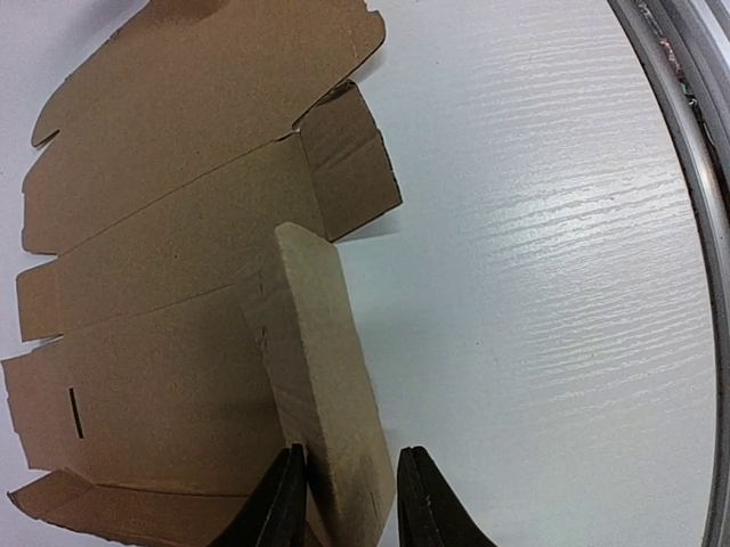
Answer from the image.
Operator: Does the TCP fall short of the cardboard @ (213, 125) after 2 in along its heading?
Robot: Yep.
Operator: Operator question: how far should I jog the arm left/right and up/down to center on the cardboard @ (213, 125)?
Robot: Left by 2 in; up by 3 in.
